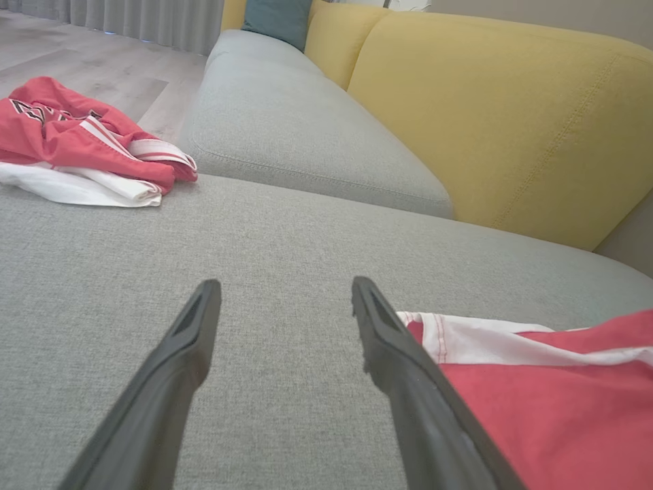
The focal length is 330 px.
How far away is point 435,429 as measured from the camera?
0.063 metres

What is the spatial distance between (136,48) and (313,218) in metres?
3.152

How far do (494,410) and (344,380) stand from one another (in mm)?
94

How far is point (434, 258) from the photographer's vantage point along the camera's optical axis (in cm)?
35.5

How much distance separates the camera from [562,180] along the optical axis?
0.639 metres

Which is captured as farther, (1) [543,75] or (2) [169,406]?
(1) [543,75]

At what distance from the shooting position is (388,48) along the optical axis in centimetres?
120.6

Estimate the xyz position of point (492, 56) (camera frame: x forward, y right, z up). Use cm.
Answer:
(75.8, 35.2, 40.3)

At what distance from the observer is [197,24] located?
2983 millimetres

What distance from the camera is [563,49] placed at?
0.632 m

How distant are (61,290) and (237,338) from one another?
0.113 metres

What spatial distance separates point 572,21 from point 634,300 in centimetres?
88.1

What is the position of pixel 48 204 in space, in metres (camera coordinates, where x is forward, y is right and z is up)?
(0.245, -0.228, 0.034)

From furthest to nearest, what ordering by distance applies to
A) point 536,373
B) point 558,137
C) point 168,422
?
point 558,137
point 536,373
point 168,422

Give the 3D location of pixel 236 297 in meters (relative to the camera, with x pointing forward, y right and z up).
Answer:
(0.224, -0.062, -0.037)

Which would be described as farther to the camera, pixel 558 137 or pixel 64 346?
pixel 558 137

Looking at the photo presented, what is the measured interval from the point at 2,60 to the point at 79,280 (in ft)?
7.309

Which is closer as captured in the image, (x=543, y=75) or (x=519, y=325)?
(x=519, y=325)

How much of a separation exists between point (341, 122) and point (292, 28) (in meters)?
1.999

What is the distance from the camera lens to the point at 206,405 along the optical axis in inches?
6.31

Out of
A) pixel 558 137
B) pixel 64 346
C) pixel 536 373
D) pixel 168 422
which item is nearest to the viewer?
pixel 168 422

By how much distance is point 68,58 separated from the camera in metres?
1.834

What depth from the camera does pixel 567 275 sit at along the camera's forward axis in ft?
1.446
